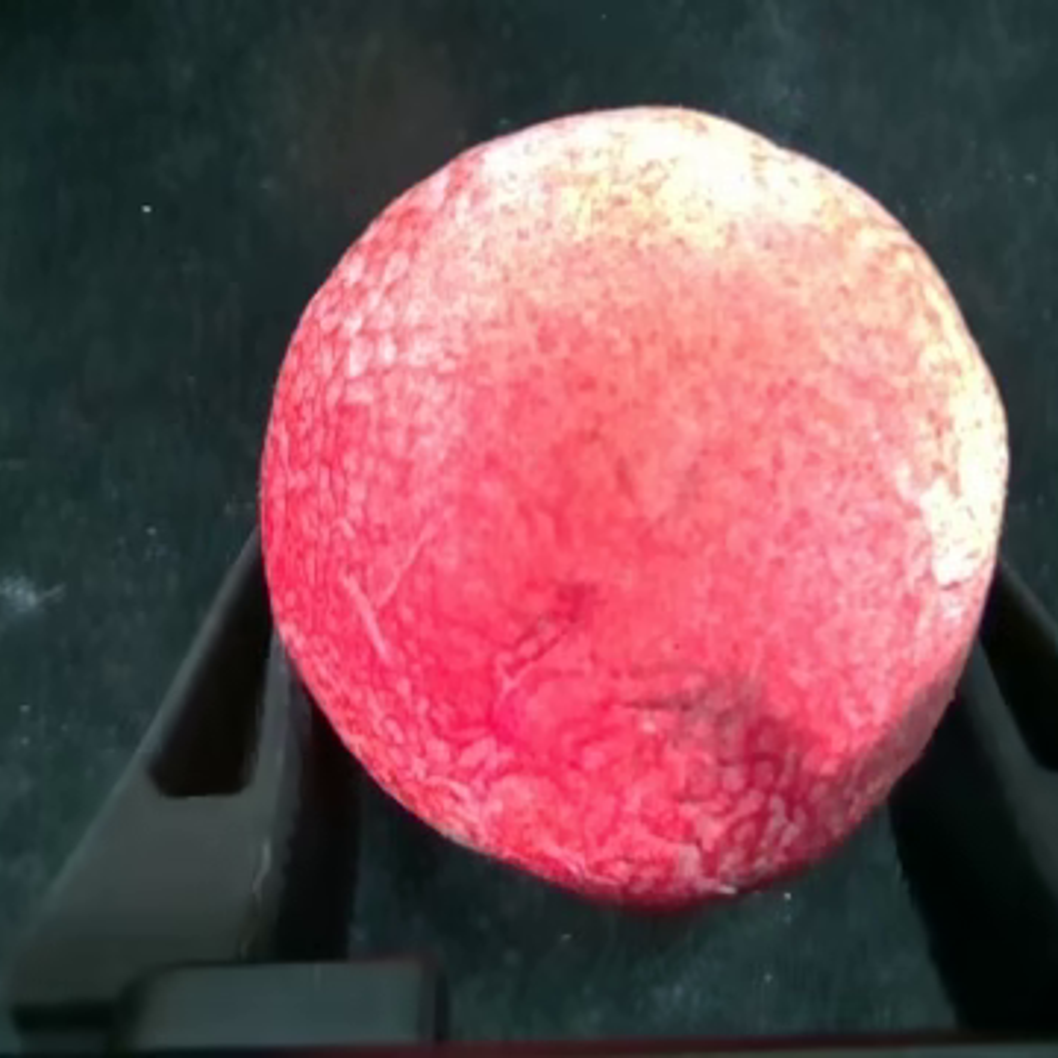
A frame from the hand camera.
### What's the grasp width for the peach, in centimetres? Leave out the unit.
5.7

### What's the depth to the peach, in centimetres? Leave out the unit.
6.3

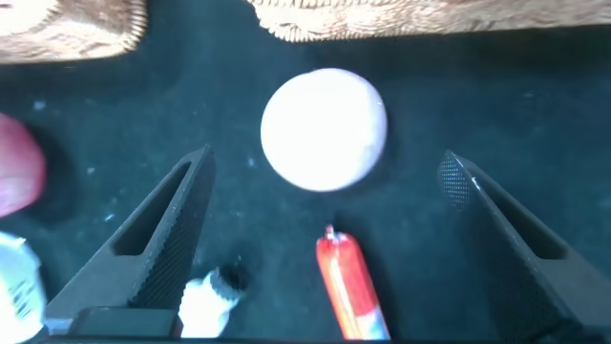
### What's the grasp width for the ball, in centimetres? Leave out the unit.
6.6

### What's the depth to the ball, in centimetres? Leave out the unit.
14.7

